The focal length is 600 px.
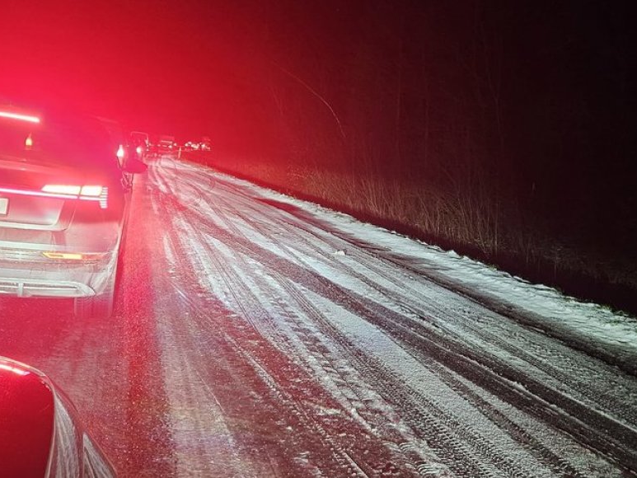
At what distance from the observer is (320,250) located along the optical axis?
32.9ft

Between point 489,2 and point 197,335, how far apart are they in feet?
45.6

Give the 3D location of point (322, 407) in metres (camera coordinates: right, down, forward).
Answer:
(0.03, 1.10, 3.93)

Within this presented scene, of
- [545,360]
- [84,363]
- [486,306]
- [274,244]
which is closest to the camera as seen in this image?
[84,363]

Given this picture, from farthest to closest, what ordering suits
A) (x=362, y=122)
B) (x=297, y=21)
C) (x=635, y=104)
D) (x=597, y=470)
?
(x=297, y=21) > (x=362, y=122) > (x=635, y=104) > (x=597, y=470)

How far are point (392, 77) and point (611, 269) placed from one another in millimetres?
12405

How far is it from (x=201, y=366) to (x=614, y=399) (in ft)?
10.4

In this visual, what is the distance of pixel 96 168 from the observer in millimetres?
4918

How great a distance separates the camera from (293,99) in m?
32.2

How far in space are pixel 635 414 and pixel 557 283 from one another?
18.4 ft

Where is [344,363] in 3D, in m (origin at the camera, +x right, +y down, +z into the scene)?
(0.21, 0.99, 4.81)

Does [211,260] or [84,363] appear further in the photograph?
[211,260]

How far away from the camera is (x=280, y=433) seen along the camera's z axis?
3.53 m

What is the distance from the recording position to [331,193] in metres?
22.4

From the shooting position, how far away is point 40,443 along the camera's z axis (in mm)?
1874

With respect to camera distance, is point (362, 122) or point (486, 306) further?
point (362, 122)

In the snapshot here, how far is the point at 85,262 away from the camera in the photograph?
478cm

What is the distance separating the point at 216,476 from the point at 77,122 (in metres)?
3.61

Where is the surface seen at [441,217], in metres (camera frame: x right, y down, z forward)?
(3.11, -0.53, 15.11)

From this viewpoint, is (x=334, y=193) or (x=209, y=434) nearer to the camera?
(x=209, y=434)

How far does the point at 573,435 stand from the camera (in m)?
3.84

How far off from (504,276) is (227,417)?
6.63 metres

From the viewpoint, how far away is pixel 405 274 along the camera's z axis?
28.9ft
